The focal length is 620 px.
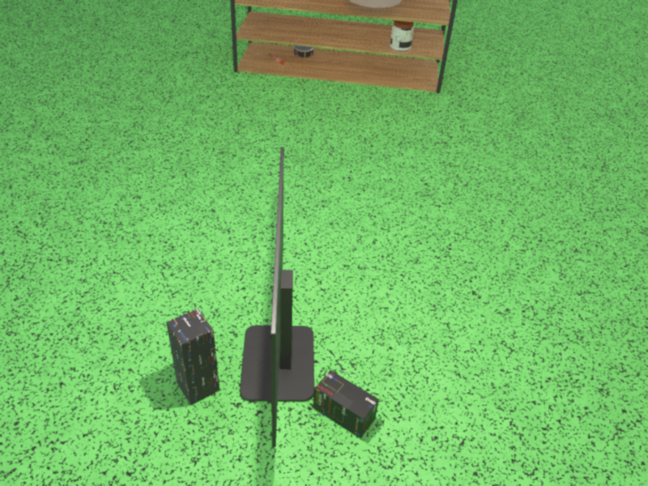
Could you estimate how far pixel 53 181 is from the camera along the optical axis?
6.426 feet

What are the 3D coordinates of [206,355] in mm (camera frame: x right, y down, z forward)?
(-247, 235, 1296)

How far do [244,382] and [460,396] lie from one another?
49.8 cm

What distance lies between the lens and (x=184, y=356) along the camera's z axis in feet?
4.122

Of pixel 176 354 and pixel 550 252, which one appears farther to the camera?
pixel 550 252

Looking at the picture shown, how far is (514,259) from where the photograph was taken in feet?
5.869

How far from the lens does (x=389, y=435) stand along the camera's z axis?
4.388 feet

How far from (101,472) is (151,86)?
1.653 meters

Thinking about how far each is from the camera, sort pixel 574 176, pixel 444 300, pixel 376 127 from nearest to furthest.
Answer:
1. pixel 444 300
2. pixel 574 176
3. pixel 376 127

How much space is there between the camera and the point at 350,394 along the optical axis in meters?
1.322

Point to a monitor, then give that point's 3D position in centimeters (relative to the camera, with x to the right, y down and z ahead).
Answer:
(258,340), at (-15.9, 23.8, 150.4)

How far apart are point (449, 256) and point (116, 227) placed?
0.974 metres

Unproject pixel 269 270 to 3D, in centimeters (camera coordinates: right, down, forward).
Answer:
(-15.1, 7.5, 170.5)

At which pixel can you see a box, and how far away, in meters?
(345,403), 1.303 meters

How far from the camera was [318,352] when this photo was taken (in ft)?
4.913

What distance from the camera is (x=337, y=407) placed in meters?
1.315

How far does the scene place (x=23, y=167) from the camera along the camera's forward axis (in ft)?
6.592

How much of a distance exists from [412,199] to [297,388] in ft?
2.691

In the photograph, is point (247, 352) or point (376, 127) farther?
point (376, 127)
